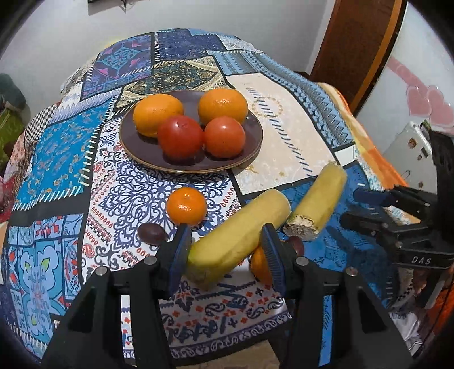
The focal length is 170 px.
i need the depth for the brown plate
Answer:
0.19 meters
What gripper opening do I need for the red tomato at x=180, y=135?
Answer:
0.05 meters
